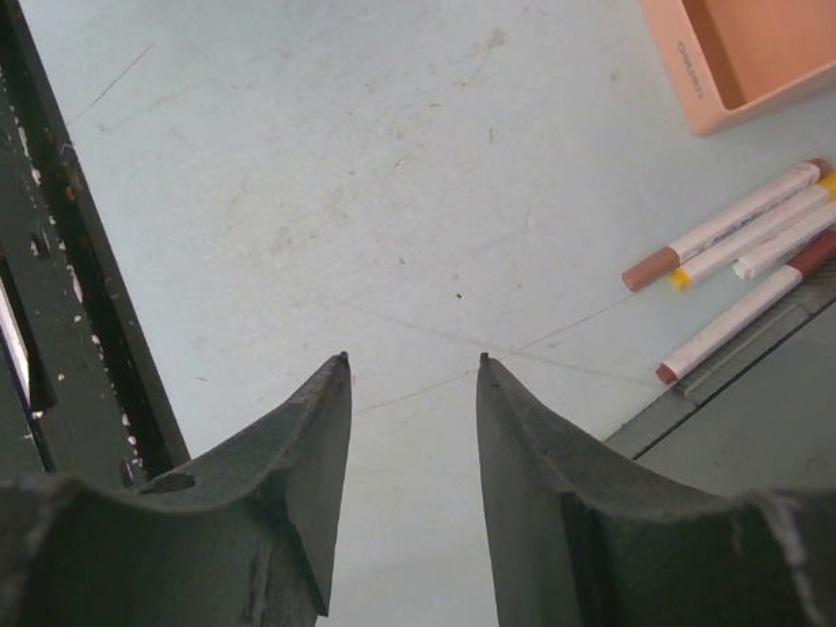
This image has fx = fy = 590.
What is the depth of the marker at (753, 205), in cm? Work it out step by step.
Real size ≈ 12.9 cm
Endpoints: (625, 285), (825, 161)
Apparent size = √((825 - 625)² + (285 - 161)²) = 235 px
Depth = focal length × real size / apparent size = 590 × 12.9 / 235 = 32.4 cm
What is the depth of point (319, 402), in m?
0.107
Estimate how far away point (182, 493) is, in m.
0.067
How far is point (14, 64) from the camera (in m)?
0.372
